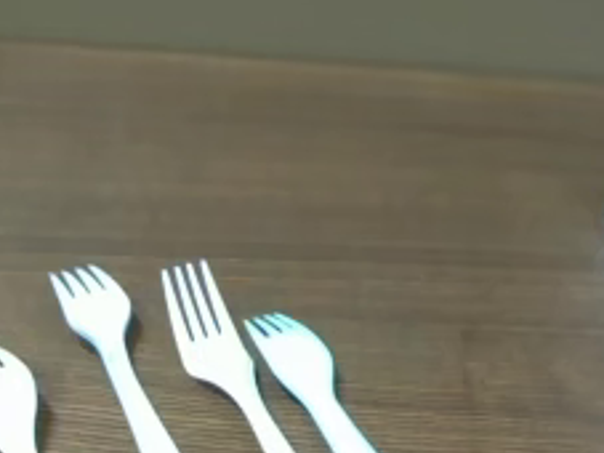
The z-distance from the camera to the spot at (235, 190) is 18 inches.
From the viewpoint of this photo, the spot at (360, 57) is 25 inches away.
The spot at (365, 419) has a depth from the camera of 13 inches.
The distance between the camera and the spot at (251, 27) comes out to 24 inches.
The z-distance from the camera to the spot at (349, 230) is 17 inches.
